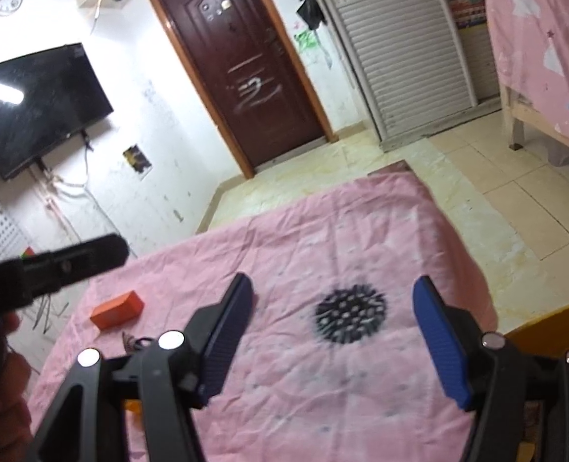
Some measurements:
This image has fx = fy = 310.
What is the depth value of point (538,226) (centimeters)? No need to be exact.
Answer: Around 91 centimeters.
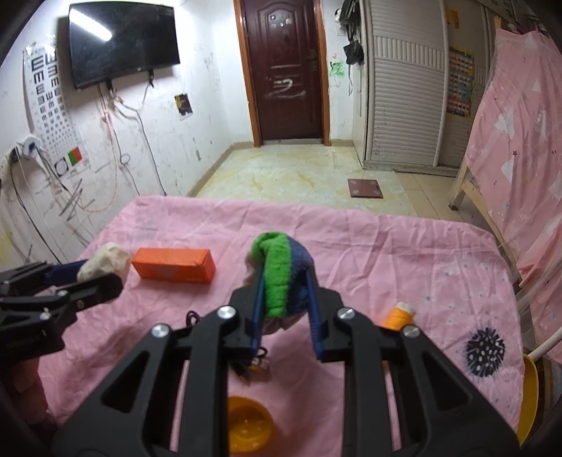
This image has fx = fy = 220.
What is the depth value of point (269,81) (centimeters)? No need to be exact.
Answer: Around 207 centimeters.
